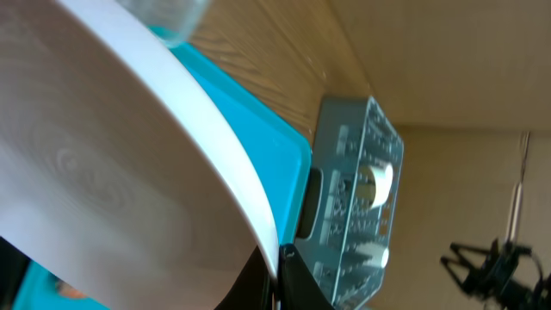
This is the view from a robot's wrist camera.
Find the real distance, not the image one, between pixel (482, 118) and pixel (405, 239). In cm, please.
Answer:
51.5 cm.
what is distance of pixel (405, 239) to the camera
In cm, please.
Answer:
108.5 cm.
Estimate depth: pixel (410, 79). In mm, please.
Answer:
820 mm.
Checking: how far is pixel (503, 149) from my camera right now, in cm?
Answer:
100.4 cm.
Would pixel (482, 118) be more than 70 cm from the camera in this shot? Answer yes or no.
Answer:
Yes.
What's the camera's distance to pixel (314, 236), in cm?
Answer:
57.4 cm.
